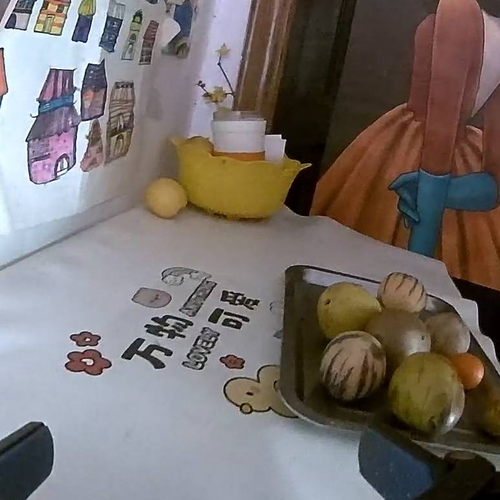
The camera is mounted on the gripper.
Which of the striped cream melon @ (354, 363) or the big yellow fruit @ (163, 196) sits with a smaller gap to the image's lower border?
The striped cream melon.

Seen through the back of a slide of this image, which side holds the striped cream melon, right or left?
Left.

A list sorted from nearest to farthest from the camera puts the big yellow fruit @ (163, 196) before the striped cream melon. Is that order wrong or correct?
Wrong.

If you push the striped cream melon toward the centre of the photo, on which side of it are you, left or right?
Right.

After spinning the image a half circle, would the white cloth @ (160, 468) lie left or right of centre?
Right.

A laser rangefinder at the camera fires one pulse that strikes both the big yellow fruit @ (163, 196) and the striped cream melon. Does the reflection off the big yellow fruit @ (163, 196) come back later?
Yes.

